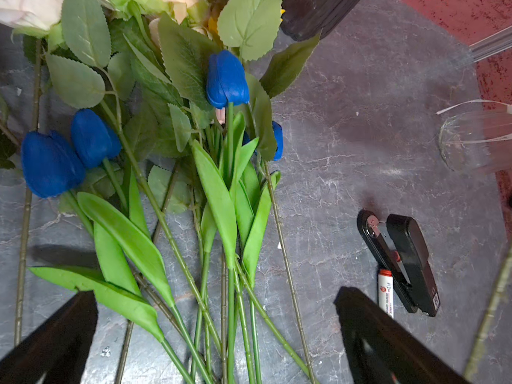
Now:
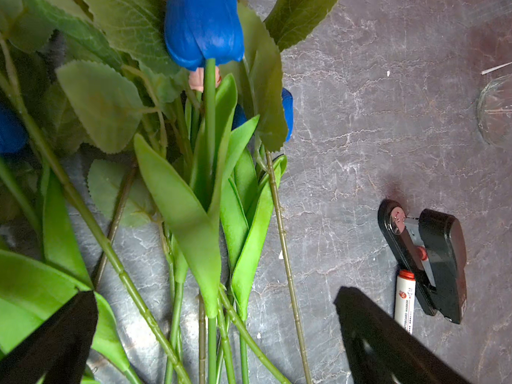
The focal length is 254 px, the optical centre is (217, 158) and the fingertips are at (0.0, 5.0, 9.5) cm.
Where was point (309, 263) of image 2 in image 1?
[302, 255]
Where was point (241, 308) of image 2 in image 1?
[250, 278]
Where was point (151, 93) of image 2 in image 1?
[195, 121]
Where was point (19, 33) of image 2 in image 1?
[120, 89]
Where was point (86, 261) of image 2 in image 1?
[148, 230]
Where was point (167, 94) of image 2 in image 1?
[202, 123]
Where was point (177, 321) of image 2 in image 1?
[205, 284]
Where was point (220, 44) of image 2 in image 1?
[237, 94]
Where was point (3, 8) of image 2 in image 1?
[114, 76]
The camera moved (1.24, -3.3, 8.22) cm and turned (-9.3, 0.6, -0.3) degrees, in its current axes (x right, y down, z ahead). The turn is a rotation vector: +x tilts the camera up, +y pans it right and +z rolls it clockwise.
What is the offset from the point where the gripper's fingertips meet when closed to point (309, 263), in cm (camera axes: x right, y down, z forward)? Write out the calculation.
Match in image 1: (302, 255)
Lens distortion: small
With the camera's turn undone = (302, 255) rotated by (9.3, -0.6, 0.3) degrees = (295, 210)
Parallax in y = 210 - 263 = -53 px
Pixels from centre = 210 - 158 = 52 px
Depth = (focal length * move down - pixels from centre * move ahead) / parallax = (254 * (-3.3) - 52 * 8.22) / (-53) = (-838.2 - 427.44) / (-53) = -1265.64 / (-53) = 23.9 cm
Right of the camera: about 8.7 cm
Down from the camera: about 9.3 cm
Offset = (right, down, depth) - fingertips = (8.7, 9.3, 23.9) - (0.0, 5.0, 9.5) = (8.7, 4.3, 14.4) cm
Is that point where the fingertips would close? no
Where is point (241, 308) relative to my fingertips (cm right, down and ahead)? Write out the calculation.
Match in image 1: (250, 278)
Lens distortion: small
With the camera's turn undone = (250, 278) rotated by (9.3, -0.6, 0.3) degrees = (245, 231)
Parallax in y = 231 - 308 = -77 px
Pixels from centre = 231 - 158 = 73 px
Depth = (focal length * move down - pixels from centre * move ahead) / parallax = (254 * (-3.3) - 73 * 8.22) / (-77) = (-838.2 - 600.06) / (-77) = -1438.26 / (-77) = 18.7 cm
Right of the camera: about 1.8 cm
Down from the camera: about 10.4 cm
Offset = (right, down, depth) - fingertips = (1.8, 10.4, 18.7) - (0.0, 5.0, 9.5) = (1.8, 5.4, 9.2) cm
Is that point where the fingertips would close? no
